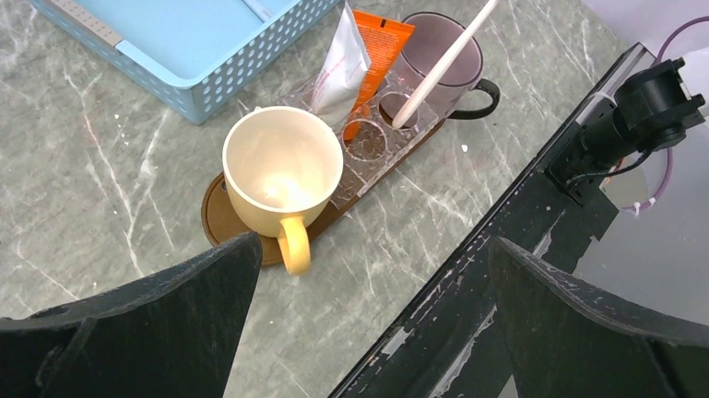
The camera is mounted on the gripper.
> If you flipped this picture across its vertical axis, on which side of the yellow mug at pixel x=283, y=162 would the purple mug at pixel x=438, y=29 be: right or left?
Left.
> Nudging the yellow mug at pixel x=283, y=162 sideways with fingers on its right side in the camera's view: toward the gripper or away from the gripper?
Away from the gripper.
> Were the purple mug at pixel x=438, y=29 dragged directly away from the gripper, would it drift left or right in this view?
Right.
